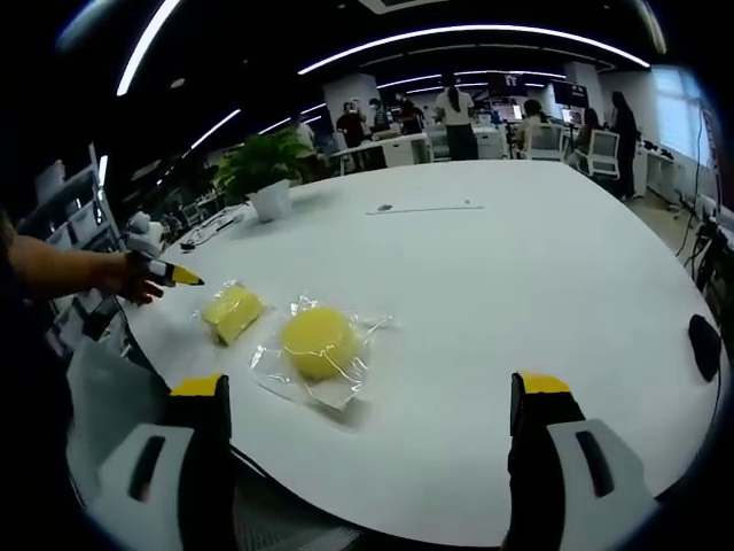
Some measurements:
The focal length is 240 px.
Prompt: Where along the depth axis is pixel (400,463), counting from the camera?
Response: 143 millimeters

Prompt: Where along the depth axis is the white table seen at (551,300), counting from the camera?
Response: 230 millimeters

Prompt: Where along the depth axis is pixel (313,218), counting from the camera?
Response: 690 millimeters

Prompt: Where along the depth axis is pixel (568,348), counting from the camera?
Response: 172 millimeters

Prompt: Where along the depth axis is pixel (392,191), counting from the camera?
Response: 737 millimeters

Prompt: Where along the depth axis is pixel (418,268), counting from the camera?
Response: 358 millimeters

